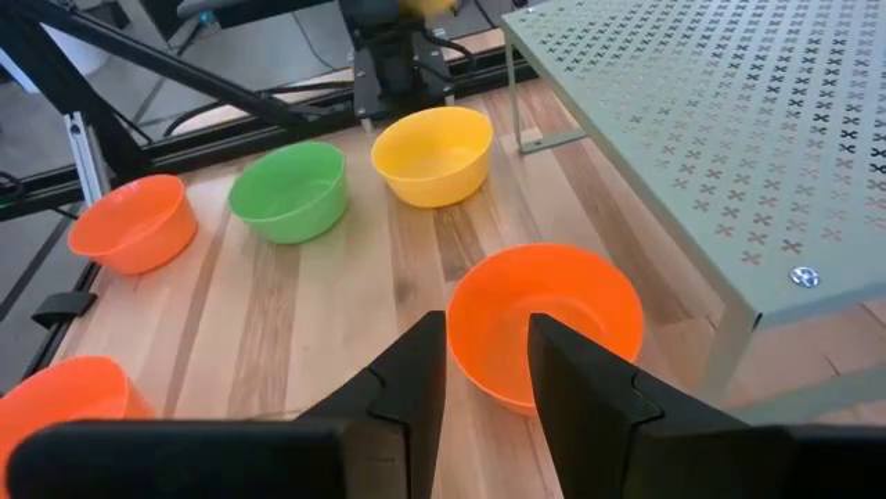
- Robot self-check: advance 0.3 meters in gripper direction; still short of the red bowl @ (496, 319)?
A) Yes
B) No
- B
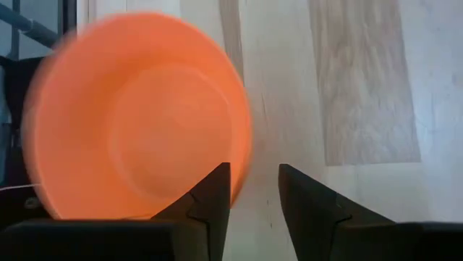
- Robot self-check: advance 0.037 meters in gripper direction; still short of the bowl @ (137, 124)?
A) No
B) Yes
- B
